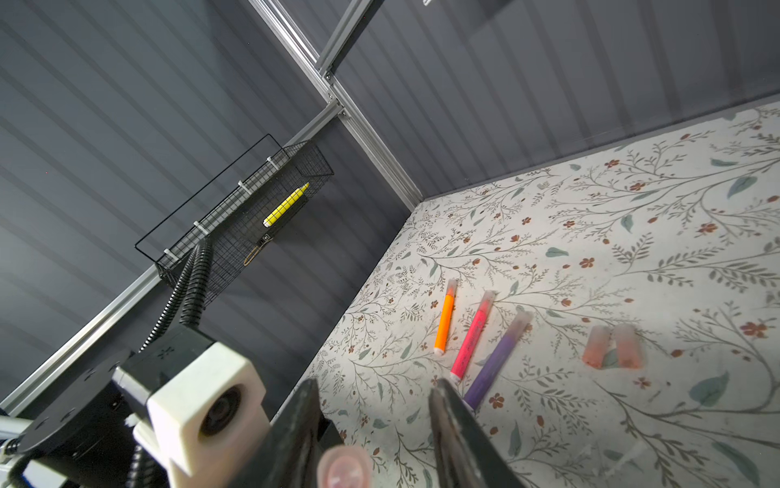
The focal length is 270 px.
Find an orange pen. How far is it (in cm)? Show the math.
Position in the image: (445, 322)
Edges: (438, 354), (454, 279)
Apparent size = sqrt((454 - 438)**2 + (354 - 279)**2) = 77 px
True size ~ 13.0 cm
Depth = focal length * true size / apparent size = 270 * 13.0 / 77 = 45.6 cm
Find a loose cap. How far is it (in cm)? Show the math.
Position in the image: (598, 346)
Edges: (590, 366), (604, 325)
Apparent size = sqrt((604 - 590)**2 + (366 - 325)**2) = 43 px
True size ~ 4.1 cm
Depth = focal length * true size / apparent size = 270 * 4.1 / 43 = 25.7 cm
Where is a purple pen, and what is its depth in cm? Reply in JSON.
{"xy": [498, 354], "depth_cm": 33.2}
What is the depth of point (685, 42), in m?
0.367
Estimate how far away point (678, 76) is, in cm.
39.2
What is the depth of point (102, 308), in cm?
51.4
